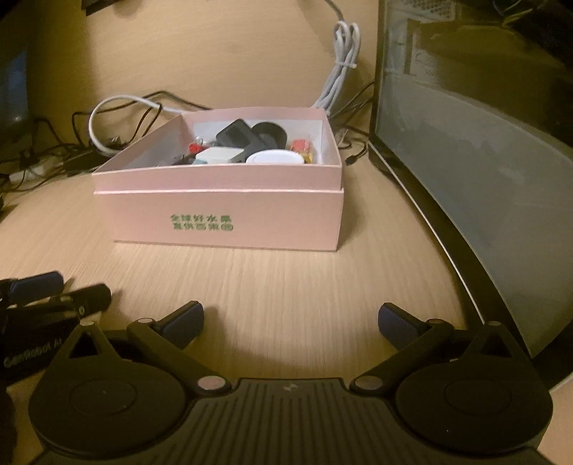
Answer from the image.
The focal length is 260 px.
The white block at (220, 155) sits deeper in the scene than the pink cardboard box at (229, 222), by 6 centimeters.
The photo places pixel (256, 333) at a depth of 15 centimeters.
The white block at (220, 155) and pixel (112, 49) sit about 35 centimeters from each other.
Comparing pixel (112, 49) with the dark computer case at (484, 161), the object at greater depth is pixel (112, 49).
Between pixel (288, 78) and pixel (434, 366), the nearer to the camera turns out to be pixel (434, 366).
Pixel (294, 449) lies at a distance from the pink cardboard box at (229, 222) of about 16 centimeters.
